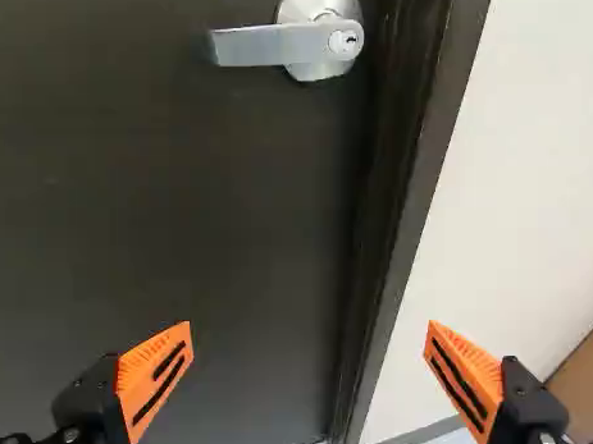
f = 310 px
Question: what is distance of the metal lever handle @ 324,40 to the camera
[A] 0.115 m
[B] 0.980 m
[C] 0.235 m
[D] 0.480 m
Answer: [C]

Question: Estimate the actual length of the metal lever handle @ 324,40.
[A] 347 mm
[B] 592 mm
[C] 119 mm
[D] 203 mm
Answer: [C]

